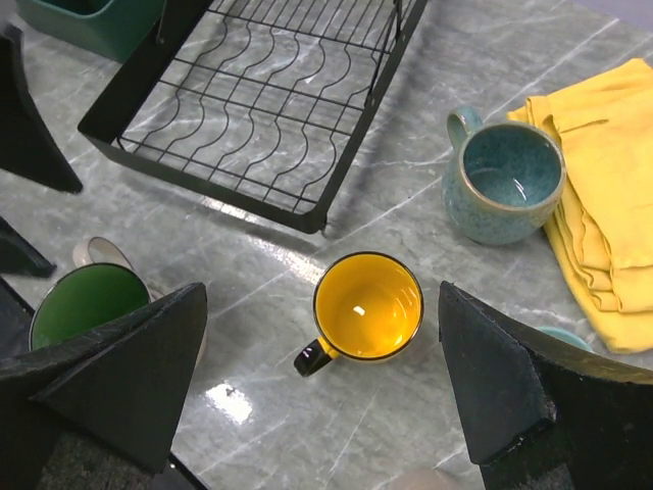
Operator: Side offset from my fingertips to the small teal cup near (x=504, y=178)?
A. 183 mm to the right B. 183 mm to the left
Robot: A
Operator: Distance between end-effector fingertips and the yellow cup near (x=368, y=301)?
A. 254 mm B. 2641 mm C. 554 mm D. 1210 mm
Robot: A
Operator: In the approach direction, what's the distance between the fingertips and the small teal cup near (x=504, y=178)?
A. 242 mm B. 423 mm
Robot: A
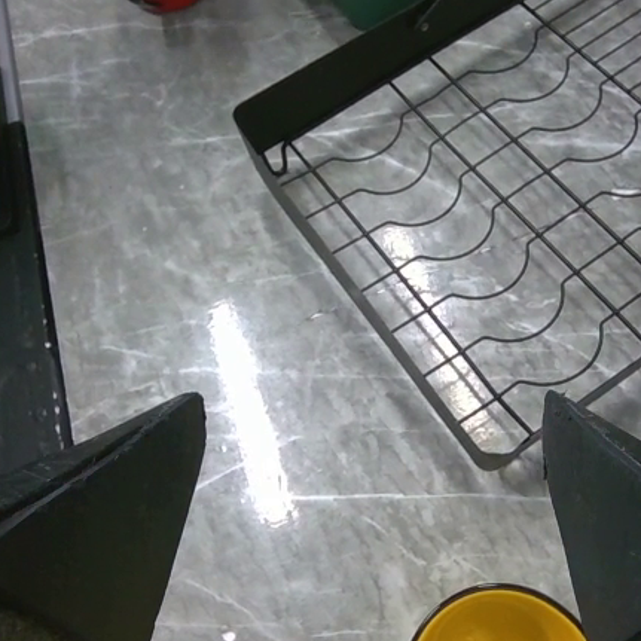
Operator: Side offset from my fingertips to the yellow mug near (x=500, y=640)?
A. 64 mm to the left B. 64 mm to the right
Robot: B
